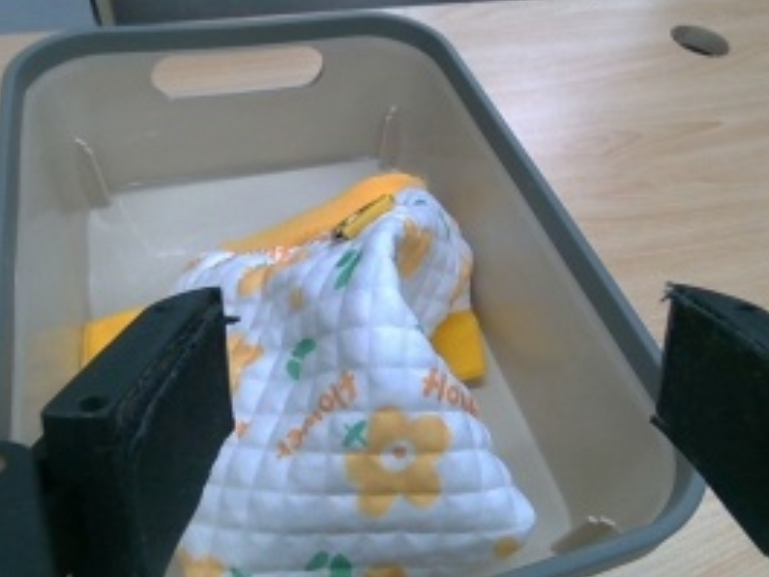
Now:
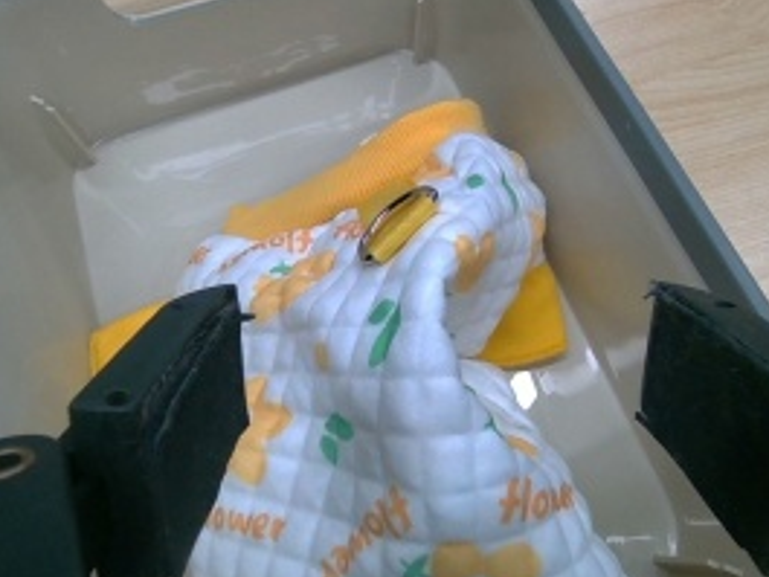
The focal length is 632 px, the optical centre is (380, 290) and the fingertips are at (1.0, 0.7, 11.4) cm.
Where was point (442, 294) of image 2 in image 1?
[392, 243]
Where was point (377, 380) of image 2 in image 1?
[340, 296]
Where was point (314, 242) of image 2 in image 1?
[292, 253]
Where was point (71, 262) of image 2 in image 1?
[77, 267]
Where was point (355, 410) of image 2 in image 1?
[319, 324]
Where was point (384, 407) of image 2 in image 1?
[343, 311]
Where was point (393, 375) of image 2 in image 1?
[353, 289]
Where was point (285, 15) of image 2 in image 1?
[284, 115]
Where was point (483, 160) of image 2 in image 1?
[427, 197]
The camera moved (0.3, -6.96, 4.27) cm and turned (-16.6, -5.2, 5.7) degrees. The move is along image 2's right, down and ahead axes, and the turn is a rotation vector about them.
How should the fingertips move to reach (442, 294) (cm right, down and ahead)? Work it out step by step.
Match in image 1: (392, 243)
Lens distortion: small
With the camera's turn undone = (392, 243) rotated by (16.6, 5.2, -5.7) degrees = (438, 45)
Disparity in y = 45 − 294 = -249 px
Pixels from centre = 45 − 290 = -245 px
Depth = (focal length × move down − pixels from centre × move ahead) ÷ disparity = (632 × (-6.96) − (-245) × 4.27) ÷ (-249) = (-4398.72 − (-1046.15)) ÷ (-249) = -3352.57 ÷ (-249) = 13.5 cm
Right of the camera = (x − centre x) × depth ÷ focal length = (442 − 380) × 13.5 ÷ 632 = 1.3 cm
Down from the camera = (y − centre y) × depth ÷ focal length = (294 − 290) × 13.5 ÷ 632 = 0.1 cm
From the fingertips = (right, down, depth) − fingertips = (1.3, 0.1, 13.5) − (1.0, 0.7, 11.4) = (0.3, -0.6, 2.1) cm
If I closed now, would that point be between the fingertips? no
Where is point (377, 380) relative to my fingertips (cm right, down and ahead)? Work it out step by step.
Match in image 1: (340, 296)
Lens distortion: small
With the camera's turn undone = (340, 296) rotated by (16.6, 5.2, -5.7) degrees = (389, 110)
Disparity in y = 110 − 380 = -270 px
Pixels from centre = 110 − 290 = -180 px
Depth = (focal length × move down − pixels from centre × move ahead) ÷ disparity = (632 × (-6.96) − (-180) × 4.27) ÷ (-270) = (-4398.72 − (-768.6)) ÷ (-270) = -3630.12 ÷ (-270) = 13.4 cm
Right of the camera = (x − centre x) × depth ÷ focal length = (377 − 380) × 13.4 ÷ 632 = -0.1 cm
Down from the camera = (y − centre y) × depth ÷ focal length = (380 − 290) × 13.4 ÷ 632 = 1.9 cm
From the fingertips = (right, down, depth) − fingertips = (-0.1, 1.9, 13.4) − (1.0, 0.7, 11.4) = (-1.1, 1.2, 2.0) cm
If I closed now, would that point be between the fingertips? no
